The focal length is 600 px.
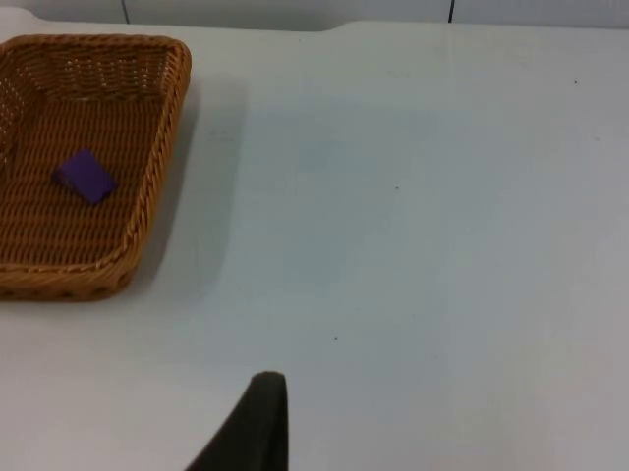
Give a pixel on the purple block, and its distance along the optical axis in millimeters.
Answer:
(85,177), 517 millimeters

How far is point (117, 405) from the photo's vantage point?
411 mm

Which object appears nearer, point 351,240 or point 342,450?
point 342,450

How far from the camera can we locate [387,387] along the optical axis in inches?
16.45

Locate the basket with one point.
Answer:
(162, 166)

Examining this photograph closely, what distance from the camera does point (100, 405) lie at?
1.349 ft

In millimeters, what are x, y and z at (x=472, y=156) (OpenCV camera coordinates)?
(150, -91, 569)

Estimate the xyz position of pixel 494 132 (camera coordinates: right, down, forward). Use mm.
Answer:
(178, -118, 591)

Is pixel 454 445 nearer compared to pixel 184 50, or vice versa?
pixel 454 445

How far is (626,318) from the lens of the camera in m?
0.452

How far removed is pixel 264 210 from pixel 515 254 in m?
0.215

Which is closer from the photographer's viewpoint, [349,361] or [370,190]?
[349,361]

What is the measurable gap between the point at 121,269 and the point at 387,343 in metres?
0.203

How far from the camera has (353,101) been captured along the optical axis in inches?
24.71

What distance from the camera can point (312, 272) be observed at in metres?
0.483

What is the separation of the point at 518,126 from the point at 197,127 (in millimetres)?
320

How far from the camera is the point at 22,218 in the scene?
51.7cm

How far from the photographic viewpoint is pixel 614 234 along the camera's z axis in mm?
504

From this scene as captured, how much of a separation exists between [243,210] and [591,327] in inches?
11.59
